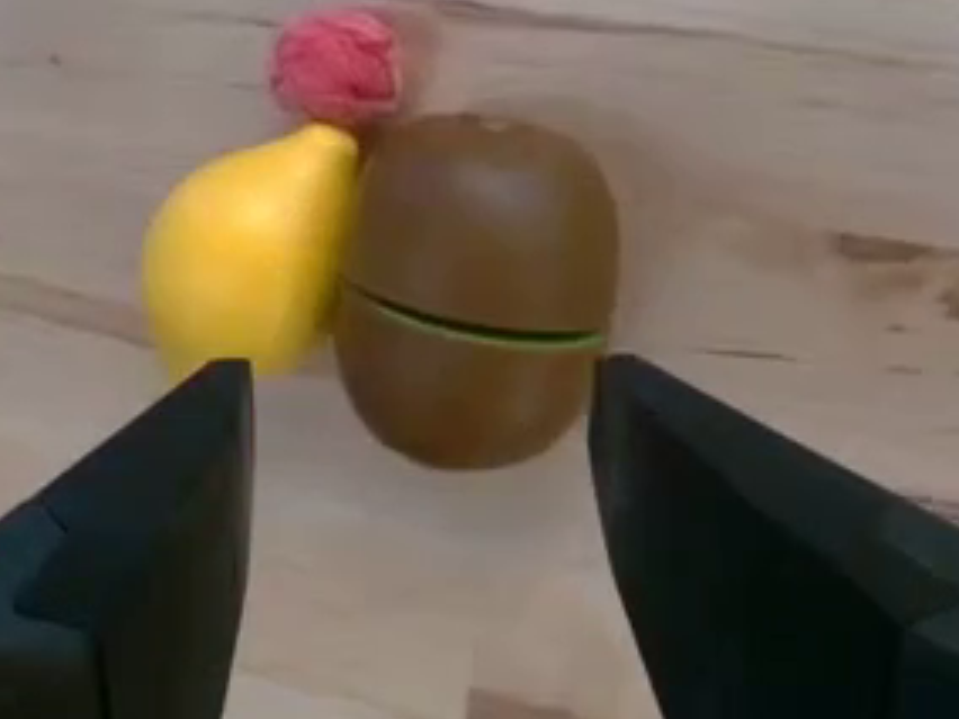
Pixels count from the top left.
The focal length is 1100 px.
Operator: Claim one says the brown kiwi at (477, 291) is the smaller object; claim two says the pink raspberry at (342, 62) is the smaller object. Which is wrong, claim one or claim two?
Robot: claim one
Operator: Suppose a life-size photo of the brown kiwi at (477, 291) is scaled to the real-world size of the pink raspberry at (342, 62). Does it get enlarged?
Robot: no
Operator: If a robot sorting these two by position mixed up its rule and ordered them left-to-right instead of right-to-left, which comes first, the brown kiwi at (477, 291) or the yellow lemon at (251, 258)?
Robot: the yellow lemon
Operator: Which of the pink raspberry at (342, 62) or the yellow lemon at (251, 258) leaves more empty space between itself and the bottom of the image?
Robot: the pink raspberry
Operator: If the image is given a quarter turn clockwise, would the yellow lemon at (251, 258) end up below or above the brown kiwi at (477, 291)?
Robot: above
